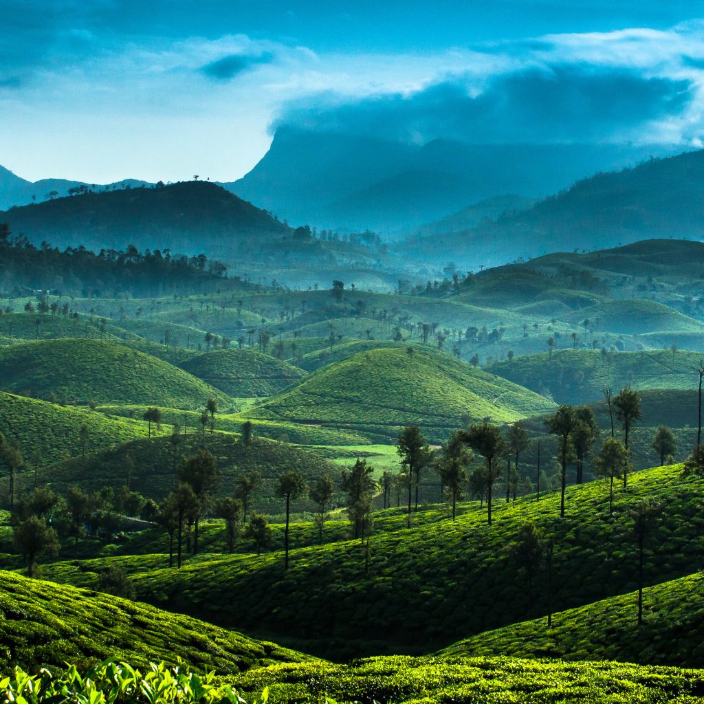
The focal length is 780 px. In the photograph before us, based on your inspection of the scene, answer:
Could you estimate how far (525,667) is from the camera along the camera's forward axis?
58.7 meters

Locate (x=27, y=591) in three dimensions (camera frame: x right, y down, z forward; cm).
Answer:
(-3134, 2316, 7544)

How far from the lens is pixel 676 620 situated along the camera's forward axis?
7900 centimetres

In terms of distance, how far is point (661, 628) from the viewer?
3105 inches

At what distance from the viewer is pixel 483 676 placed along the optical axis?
53.4m

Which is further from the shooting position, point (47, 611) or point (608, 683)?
point (47, 611)

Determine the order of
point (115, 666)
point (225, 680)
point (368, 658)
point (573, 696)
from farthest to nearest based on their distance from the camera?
point (368, 658) > point (225, 680) > point (573, 696) > point (115, 666)

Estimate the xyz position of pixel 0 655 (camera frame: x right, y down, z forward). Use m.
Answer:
(-25.60, 22.10, 56.81)

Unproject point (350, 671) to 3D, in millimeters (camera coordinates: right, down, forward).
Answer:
(-131, 24298, 59375)

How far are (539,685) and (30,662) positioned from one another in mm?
36915

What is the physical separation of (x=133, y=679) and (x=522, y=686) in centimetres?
3409

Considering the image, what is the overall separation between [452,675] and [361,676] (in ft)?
24.0

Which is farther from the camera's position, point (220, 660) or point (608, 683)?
point (220, 660)

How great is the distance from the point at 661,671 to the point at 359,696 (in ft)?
70.6

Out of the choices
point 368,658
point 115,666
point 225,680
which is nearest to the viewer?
point 115,666

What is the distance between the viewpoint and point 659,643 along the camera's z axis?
75938 mm

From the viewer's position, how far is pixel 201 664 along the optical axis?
7044 centimetres

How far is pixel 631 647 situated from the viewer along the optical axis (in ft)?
255

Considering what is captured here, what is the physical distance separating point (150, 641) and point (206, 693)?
58.0 metres

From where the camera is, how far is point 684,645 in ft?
242

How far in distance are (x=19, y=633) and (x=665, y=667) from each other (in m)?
49.0

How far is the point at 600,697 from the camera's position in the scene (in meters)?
41.8
